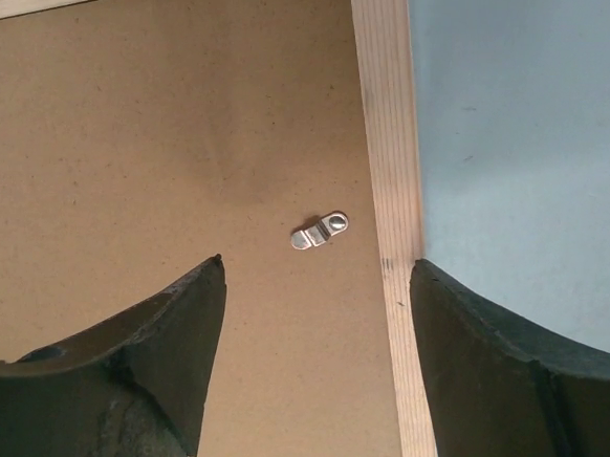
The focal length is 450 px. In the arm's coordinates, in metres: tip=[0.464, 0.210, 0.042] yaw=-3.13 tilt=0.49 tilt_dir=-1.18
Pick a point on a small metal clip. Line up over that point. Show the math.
Small metal clip: pixel (312, 236)
Spot straight below the gripper: (331, 231)
Gap right in the image ≈ -0.007 m
Gap up in the image ≈ -0.003 m
Image right, in the arm's axes = (cos(yaw), sin(yaw)) = (cos(-3.13), sin(-3.13)) = (-1.000, -0.012)
Image up, in the arm's axes = (-sin(yaw), cos(yaw)) = (0.012, -1.000)
Move = gap right * image right + gap up * image up = -0.007 * (-1.000, -0.012) + (-0.003) * (0.012, -1.000) = (0.007, 0.003) m
Target = tip + move = (0.464, 0.210) + (0.007, 0.003) = (0.471, 0.213) m
Distance to move = sqrt(0.007^2 + 0.003^2) = 0.008 m
Lined up already (within 0.02 m)? 0.008 < 0.02, so yes
